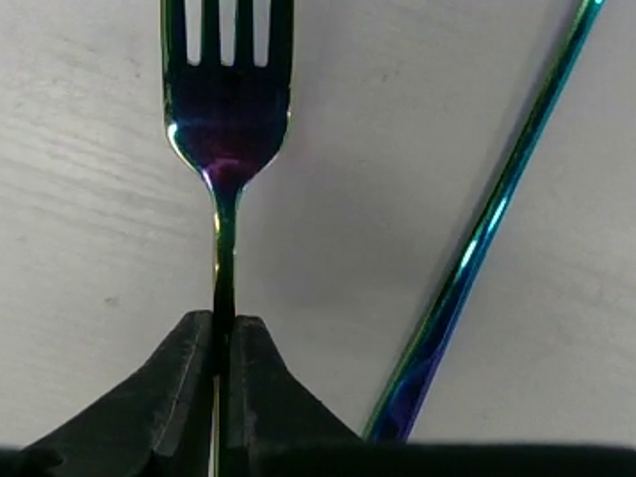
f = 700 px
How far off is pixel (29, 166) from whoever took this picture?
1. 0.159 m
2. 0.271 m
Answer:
1. 0.159 m
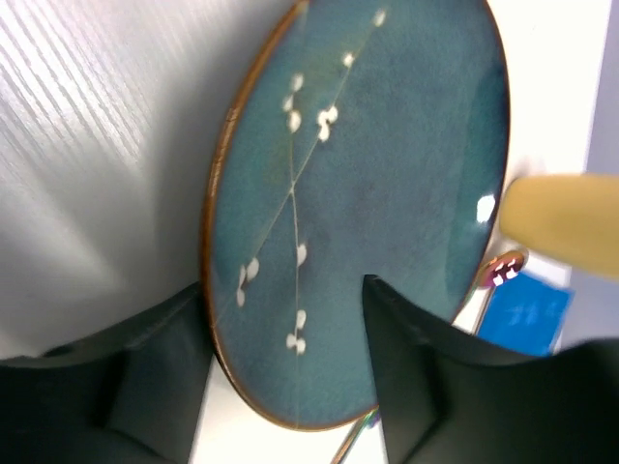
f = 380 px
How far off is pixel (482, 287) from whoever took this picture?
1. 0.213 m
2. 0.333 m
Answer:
2. 0.333 m
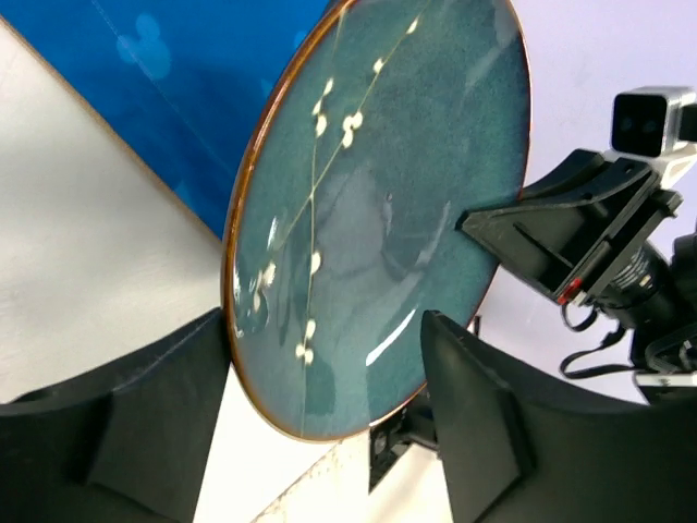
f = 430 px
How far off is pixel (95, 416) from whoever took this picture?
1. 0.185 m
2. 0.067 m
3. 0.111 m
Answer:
2. 0.067 m
